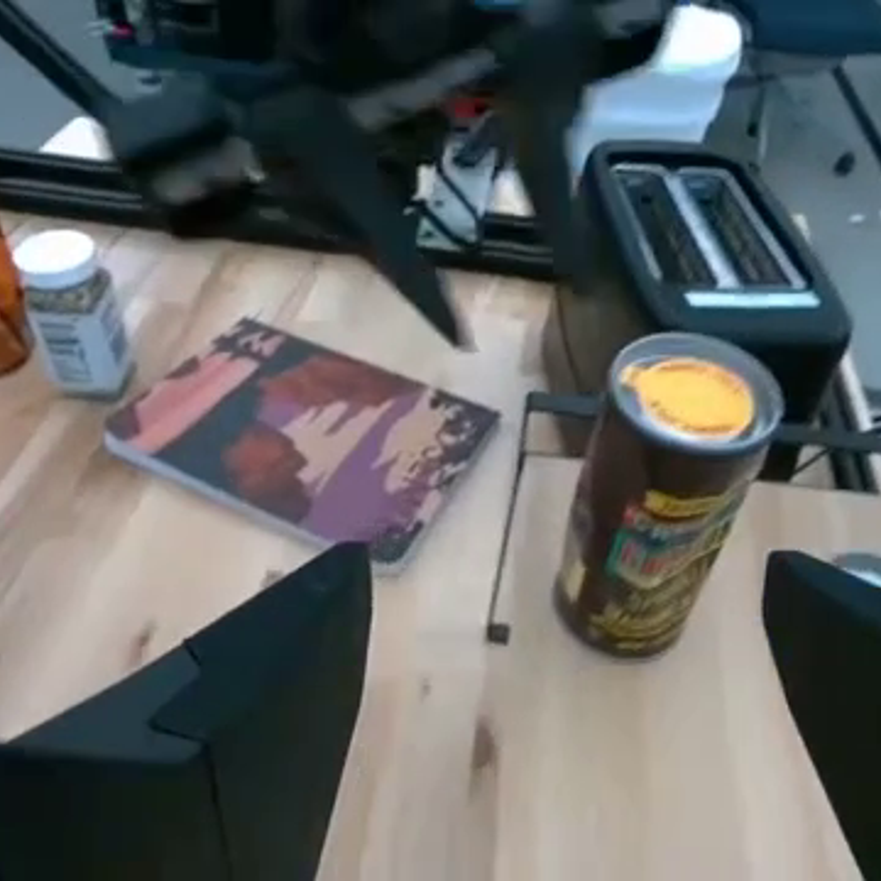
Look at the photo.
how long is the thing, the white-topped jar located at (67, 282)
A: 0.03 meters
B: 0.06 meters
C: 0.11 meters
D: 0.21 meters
C
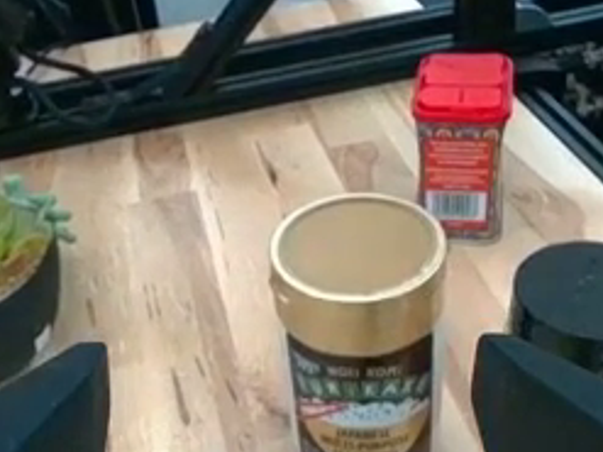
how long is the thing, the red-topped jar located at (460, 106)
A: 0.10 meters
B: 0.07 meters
A
